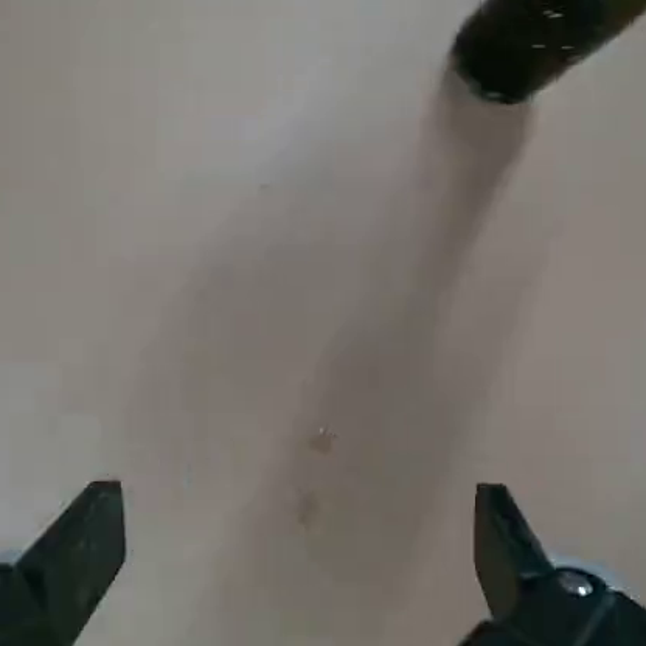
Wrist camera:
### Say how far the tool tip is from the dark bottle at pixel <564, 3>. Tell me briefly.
approx 384 mm

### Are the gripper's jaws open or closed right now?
The jaws are open, with a wide gap between them.

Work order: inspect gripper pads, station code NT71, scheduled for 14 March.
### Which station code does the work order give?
The work order gives the station code NT71.

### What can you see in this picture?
I can see two black gripper jaws, a dark, shiny, rounded object partly out of view, and a pale surface with shadows and a few small spots.

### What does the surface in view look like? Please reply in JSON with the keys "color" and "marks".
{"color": "pale beige-grey", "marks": "a few small brownish spots"}

